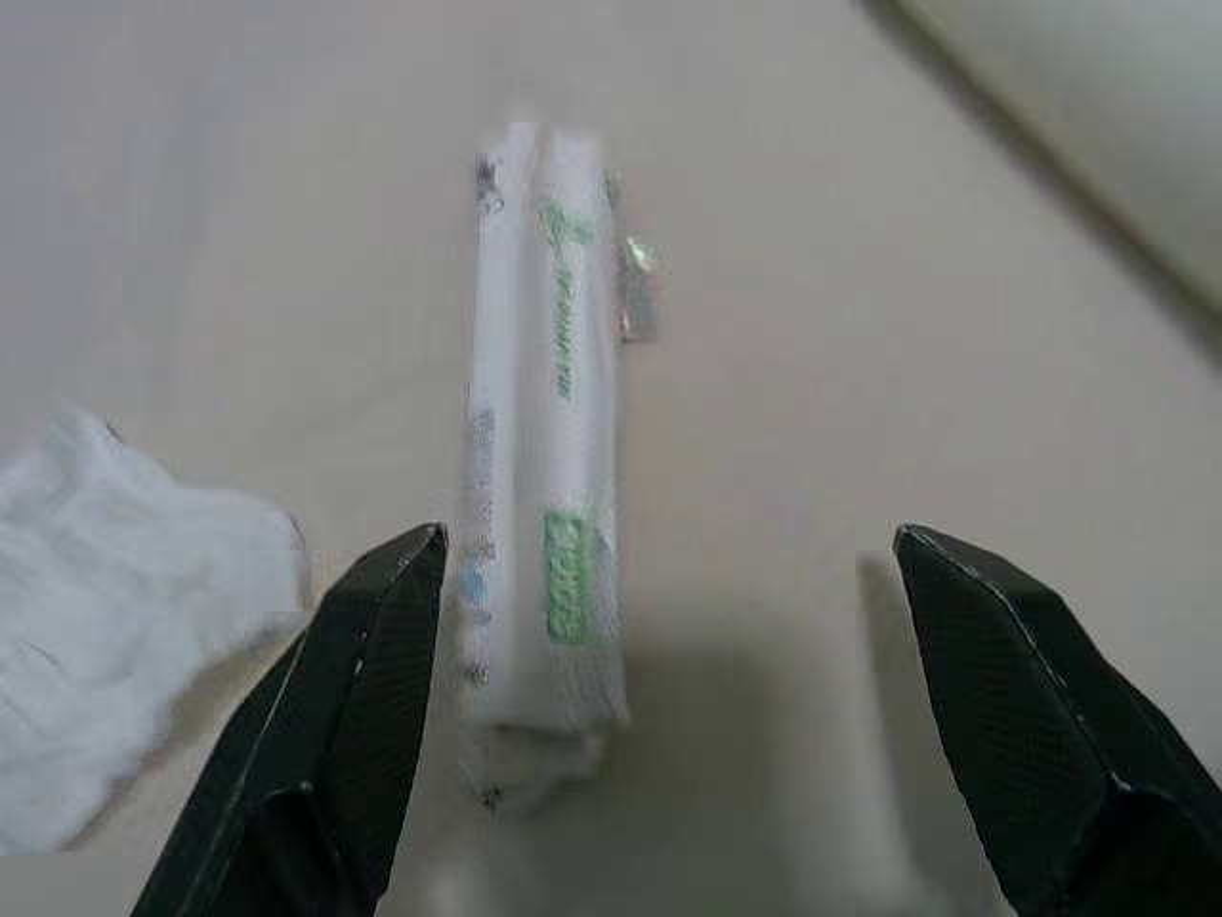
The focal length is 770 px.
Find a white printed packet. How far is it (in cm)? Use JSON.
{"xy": [541, 698], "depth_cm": 11.8}
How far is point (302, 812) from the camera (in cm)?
6.5
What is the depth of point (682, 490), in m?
0.138
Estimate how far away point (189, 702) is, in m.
0.127
